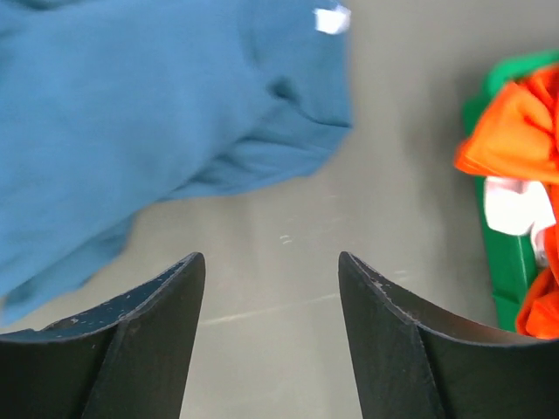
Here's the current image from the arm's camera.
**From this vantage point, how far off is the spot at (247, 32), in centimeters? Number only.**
28.3

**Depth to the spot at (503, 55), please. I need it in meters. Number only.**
0.305

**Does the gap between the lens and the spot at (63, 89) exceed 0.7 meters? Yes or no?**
No

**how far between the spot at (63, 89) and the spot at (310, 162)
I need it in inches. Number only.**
8.4

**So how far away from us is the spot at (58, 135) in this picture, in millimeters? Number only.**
280

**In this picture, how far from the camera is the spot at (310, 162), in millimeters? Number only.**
297

